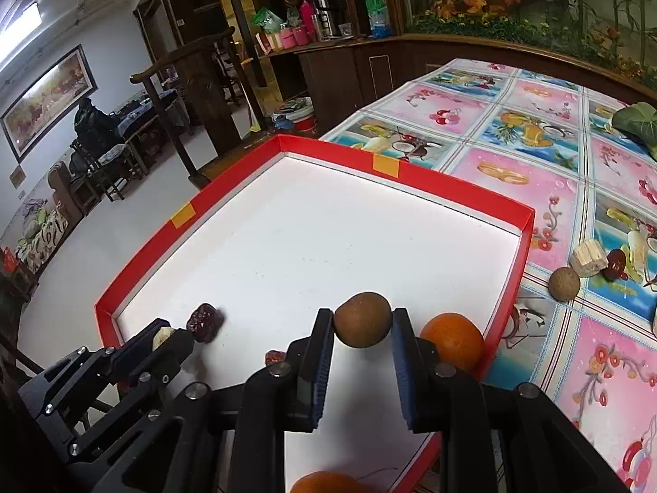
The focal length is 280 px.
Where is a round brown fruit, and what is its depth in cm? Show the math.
Location: (362, 319)
Edges: (351, 297), (375, 344)
Apparent span = sqrt((375 - 351)**2 + (344 - 297)**2) = 53 px
Actual span ~ 2.2 cm
Depth = focal length * actual span / apparent span = 280 * 2.2 / 53 = 11.6 cm
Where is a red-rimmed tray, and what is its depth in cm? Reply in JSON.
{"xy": [477, 196], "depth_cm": 18.9}
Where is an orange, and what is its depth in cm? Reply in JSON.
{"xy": [452, 341], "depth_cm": 11.5}
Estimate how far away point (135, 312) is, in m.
0.18
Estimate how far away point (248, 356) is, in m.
0.15
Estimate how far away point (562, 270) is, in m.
0.14
